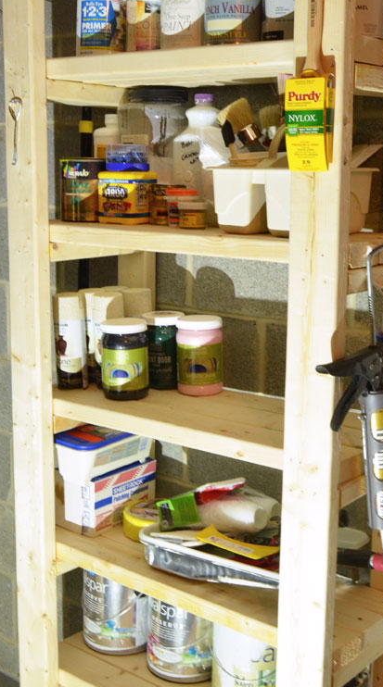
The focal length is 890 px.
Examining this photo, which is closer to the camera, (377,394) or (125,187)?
(377,394)

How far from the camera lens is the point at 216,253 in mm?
1326

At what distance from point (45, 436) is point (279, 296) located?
506 millimetres

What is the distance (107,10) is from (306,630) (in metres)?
1.05

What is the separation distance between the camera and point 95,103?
1699 millimetres

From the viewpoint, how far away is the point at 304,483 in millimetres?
1254

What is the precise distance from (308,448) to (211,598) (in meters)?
0.36

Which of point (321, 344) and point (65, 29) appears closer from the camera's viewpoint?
point (321, 344)

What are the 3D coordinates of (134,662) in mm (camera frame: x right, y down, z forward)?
(-113, 629, 1774)

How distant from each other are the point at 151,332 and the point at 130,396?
0.13 metres

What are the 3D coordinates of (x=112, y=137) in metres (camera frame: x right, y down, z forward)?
(-0.14, -0.38, 1.65)

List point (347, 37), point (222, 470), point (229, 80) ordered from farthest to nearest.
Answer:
point (222, 470), point (229, 80), point (347, 37)

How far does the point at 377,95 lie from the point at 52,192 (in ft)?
2.85

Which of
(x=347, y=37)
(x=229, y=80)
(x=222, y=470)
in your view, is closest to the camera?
(x=347, y=37)

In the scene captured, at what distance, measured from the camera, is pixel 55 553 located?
171 cm

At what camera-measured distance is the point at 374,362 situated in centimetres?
120

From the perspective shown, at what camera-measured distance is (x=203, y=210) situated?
143 centimetres

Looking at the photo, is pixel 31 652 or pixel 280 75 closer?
pixel 280 75

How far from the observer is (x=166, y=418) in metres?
1.47

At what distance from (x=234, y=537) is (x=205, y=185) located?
61 cm

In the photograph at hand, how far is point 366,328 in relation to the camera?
5.17 ft

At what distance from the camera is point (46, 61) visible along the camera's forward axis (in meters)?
1.57

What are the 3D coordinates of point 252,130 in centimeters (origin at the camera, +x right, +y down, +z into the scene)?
(9, -33, 136)
